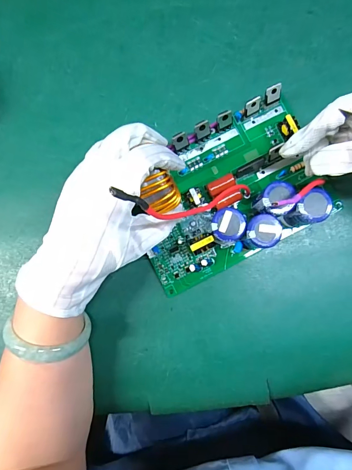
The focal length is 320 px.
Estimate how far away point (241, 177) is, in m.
0.261
